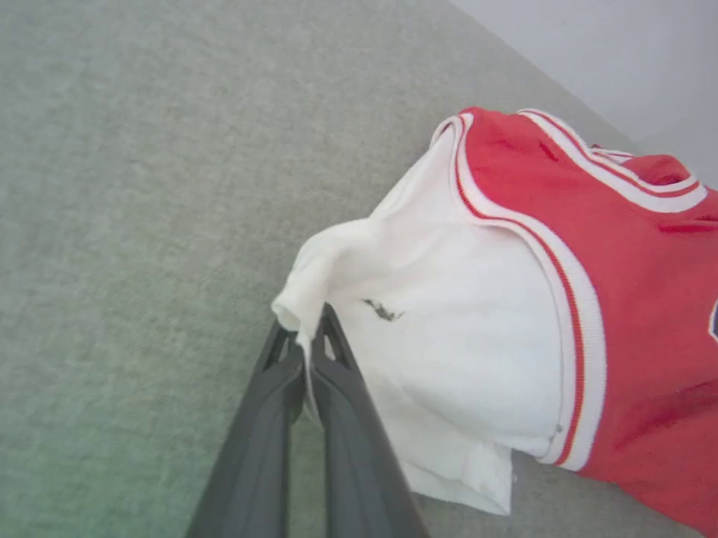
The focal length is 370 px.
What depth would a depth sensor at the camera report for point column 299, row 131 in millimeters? approx. 134 millimetres
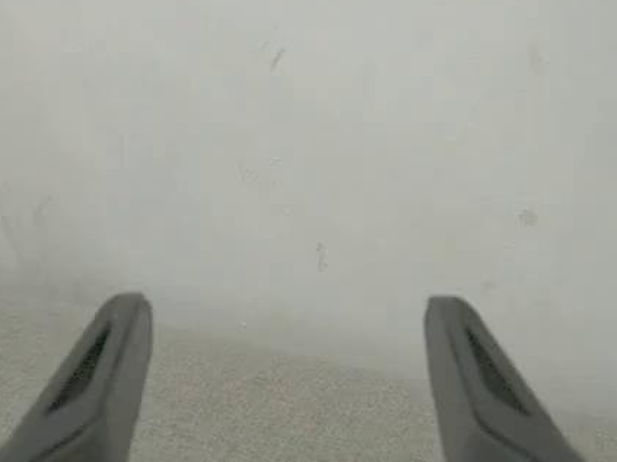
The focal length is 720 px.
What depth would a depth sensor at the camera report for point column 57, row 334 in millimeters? approx. 378 millimetres
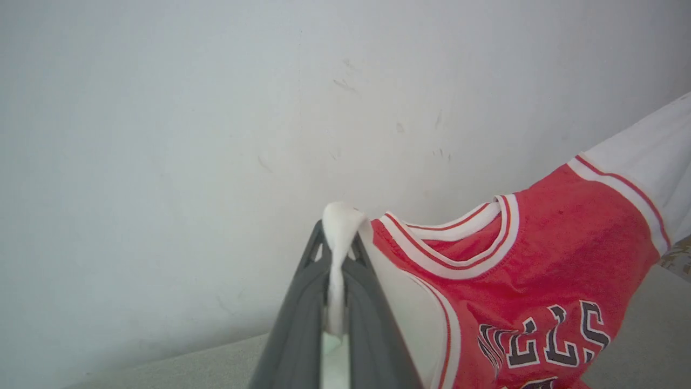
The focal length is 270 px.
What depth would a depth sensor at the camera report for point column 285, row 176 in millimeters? approx. 386 millimetres
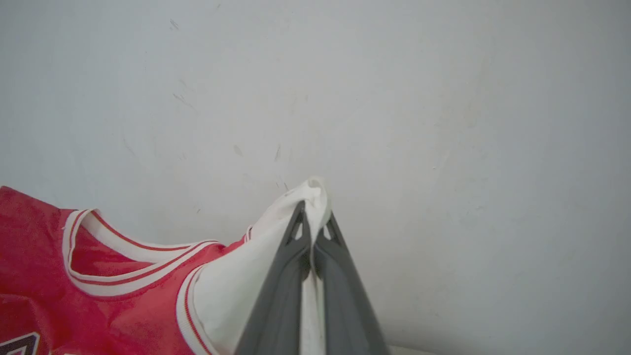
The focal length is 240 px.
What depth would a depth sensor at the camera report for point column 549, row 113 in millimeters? approx. 273 millimetres
